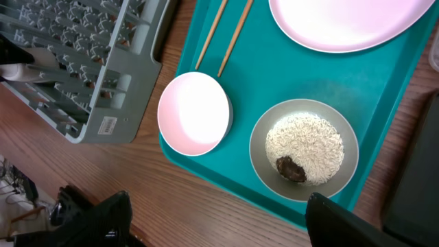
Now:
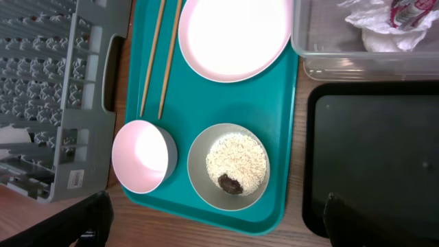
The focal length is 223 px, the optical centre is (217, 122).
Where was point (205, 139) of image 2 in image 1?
[273, 112]
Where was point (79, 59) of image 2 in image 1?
out of view
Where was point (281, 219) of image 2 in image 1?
hidden
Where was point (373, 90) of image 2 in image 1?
out of view
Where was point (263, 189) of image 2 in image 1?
[340, 186]
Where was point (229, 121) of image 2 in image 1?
[306, 97]
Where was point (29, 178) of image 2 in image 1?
[58, 109]
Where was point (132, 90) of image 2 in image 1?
[192, 36]
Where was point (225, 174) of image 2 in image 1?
[288, 157]
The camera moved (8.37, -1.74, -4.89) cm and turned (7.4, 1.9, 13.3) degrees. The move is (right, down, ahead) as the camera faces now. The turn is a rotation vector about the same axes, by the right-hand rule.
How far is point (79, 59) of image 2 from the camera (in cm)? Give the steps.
Same point in image 1: out of view, so can't triangulate
Estimated depth: about 37.8 cm
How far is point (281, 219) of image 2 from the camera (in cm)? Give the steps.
Same point in image 1: hidden, so can't triangulate
Estimated depth: about 30.5 cm
